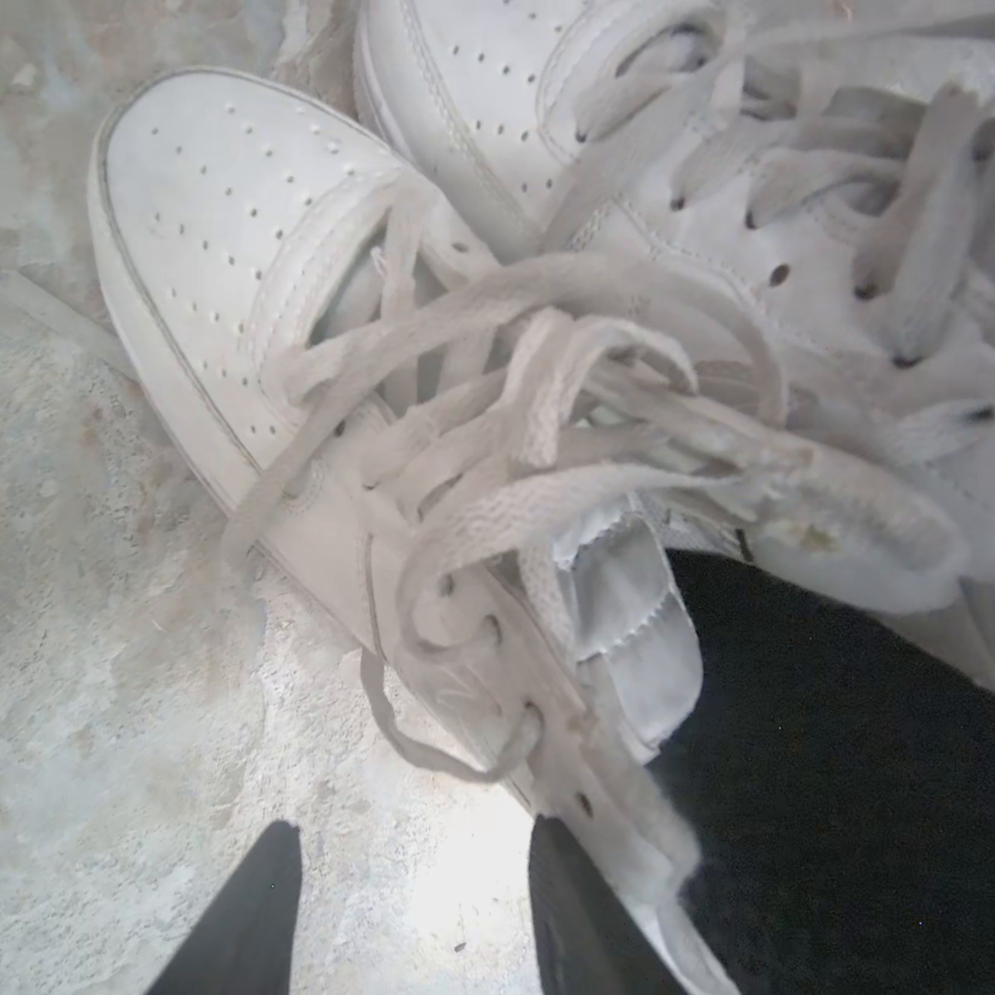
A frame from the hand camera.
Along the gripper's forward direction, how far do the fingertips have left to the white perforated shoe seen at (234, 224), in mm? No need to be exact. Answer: 91 millimetres
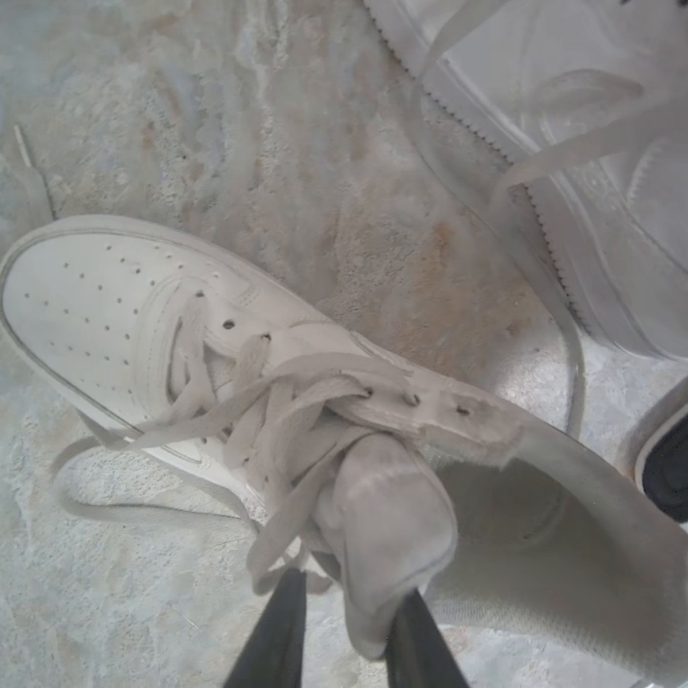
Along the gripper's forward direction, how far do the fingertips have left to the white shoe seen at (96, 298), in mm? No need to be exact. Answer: 85 millimetres
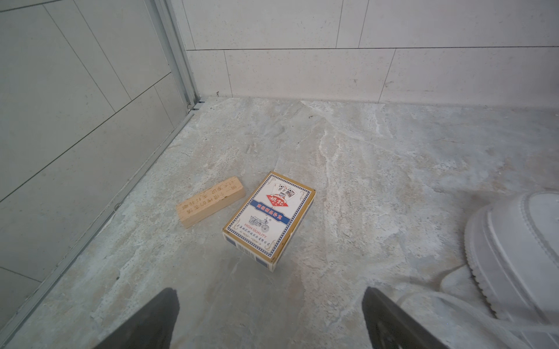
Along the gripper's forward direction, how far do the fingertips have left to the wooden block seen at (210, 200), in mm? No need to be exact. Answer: 125 millimetres
